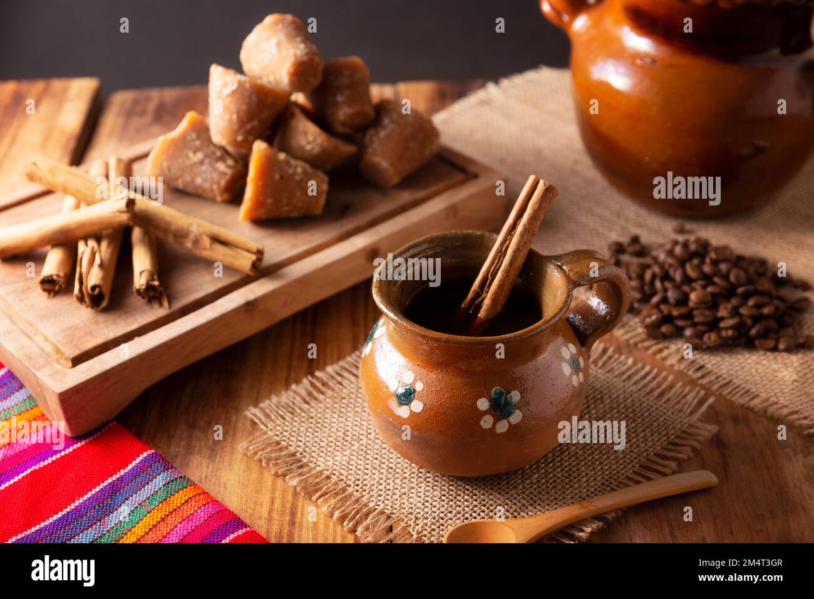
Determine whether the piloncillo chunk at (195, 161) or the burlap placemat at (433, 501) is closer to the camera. burlap placemat
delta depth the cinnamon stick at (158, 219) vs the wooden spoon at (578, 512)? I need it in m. 0.098
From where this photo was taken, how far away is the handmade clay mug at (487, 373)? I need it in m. 0.529
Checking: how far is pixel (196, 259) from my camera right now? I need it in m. 0.647
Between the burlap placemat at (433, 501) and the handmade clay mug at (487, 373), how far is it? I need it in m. 0.065
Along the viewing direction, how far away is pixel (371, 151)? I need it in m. 0.695
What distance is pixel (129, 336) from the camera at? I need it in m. 0.598
